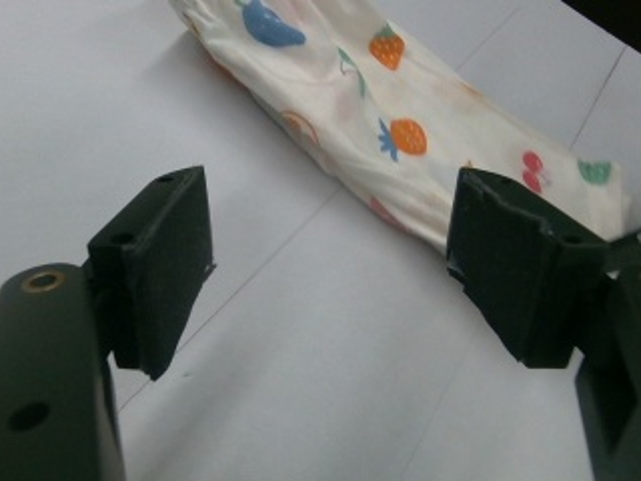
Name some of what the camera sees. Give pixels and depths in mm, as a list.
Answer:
- cloth (395,111): 255 mm
- bare counter (25,131): 178 mm

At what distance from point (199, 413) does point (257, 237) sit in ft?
0.248

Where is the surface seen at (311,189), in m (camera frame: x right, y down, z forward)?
(-0.005, -0.025, 0.214)

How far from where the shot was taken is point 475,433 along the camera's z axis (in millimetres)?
182

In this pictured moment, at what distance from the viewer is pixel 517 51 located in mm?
337

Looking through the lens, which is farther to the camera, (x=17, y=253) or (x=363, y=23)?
(x=363, y=23)

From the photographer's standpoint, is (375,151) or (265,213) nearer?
(265,213)

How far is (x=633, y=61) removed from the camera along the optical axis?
1.259 feet

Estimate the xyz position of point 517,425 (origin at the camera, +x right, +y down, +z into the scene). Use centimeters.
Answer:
(8.4, 8.0, 19.0)

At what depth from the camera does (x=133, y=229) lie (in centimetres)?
7.8

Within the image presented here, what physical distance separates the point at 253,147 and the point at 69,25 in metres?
0.113

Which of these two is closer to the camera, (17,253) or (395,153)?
(17,253)

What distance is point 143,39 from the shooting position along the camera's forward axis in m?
0.223

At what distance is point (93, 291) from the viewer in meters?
0.074

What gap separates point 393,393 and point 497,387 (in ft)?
0.170

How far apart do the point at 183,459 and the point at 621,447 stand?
0.126 m

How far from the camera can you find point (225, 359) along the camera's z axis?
0.162 m

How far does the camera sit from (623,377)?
7.1 centimetres
